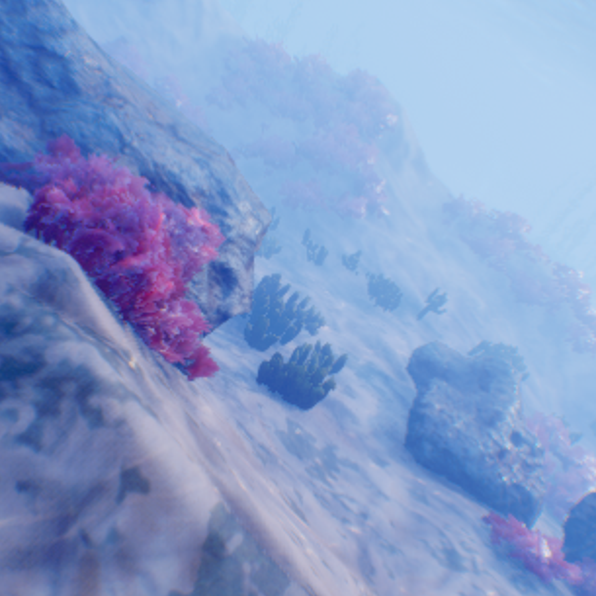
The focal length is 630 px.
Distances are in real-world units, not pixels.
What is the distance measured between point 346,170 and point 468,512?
15341mm

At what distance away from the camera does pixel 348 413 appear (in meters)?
10.9

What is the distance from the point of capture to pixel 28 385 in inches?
126

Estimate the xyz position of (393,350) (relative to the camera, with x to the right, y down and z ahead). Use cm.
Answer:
(248, 139, 1624)

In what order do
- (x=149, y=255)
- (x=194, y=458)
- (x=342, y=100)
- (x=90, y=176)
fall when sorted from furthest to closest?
(x=342, y=100), (x=90, y=176), (x=149, y=255), (x=194, y=458)

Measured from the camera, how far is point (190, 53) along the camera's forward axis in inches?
917

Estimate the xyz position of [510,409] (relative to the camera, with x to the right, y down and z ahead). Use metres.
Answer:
(4.22, 2.23, 12.42)

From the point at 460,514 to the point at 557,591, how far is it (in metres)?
1.56

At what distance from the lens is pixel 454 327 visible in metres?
19.6

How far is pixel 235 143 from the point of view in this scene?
22757 millimetres

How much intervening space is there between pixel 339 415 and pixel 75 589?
7944 mm

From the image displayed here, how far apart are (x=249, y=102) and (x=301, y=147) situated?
3.24 m

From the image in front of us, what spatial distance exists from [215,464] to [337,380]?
849cm

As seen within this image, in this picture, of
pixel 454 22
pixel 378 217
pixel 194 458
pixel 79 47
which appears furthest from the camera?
pixel 454 22

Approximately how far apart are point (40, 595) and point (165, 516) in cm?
69

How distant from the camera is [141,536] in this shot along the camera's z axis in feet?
10.3

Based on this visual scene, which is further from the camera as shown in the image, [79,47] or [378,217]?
[378,217]

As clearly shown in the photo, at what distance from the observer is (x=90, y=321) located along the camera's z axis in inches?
155

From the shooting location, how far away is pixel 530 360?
21410 mm

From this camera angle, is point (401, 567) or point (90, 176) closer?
point (90, 176)

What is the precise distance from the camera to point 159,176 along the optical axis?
7801 mm

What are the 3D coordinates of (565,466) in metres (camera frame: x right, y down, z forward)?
(6.88, 4.34, 16.08)
